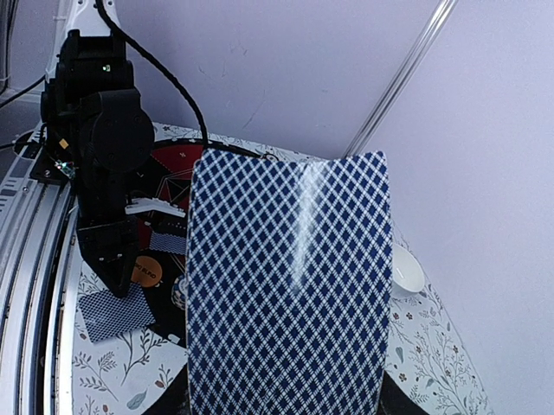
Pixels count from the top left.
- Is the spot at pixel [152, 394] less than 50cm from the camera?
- Yes.
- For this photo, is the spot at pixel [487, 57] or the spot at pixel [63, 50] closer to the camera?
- It looks like the spot at pixel [63, 50] is nearer.
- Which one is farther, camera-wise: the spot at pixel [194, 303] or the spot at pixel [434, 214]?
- Probably the spot at pixel [434, 214].
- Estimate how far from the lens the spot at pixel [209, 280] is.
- It's 7.3cm away.
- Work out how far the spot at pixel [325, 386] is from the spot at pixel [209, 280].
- Estimated: 4.0cm.
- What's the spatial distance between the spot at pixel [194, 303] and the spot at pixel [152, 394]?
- ~28.5cm
